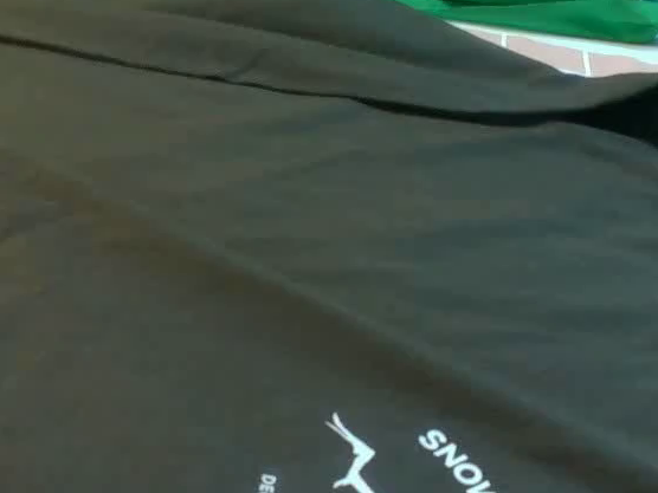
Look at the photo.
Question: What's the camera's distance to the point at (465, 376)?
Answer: 35.3cm.

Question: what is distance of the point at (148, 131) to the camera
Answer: 46.6cm.

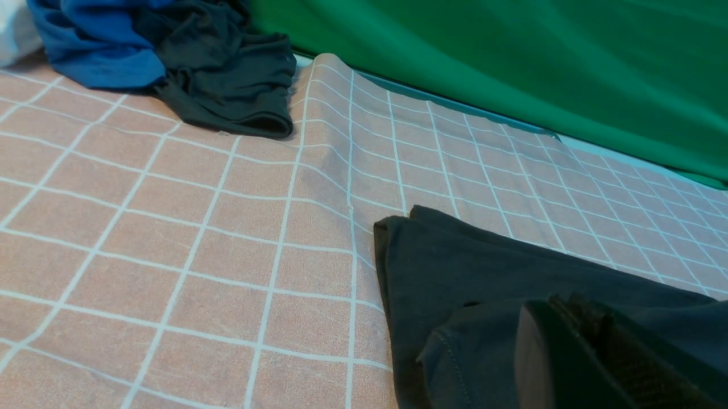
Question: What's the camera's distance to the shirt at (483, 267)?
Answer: 37.4cm.

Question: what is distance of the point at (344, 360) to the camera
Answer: 27.3cm.

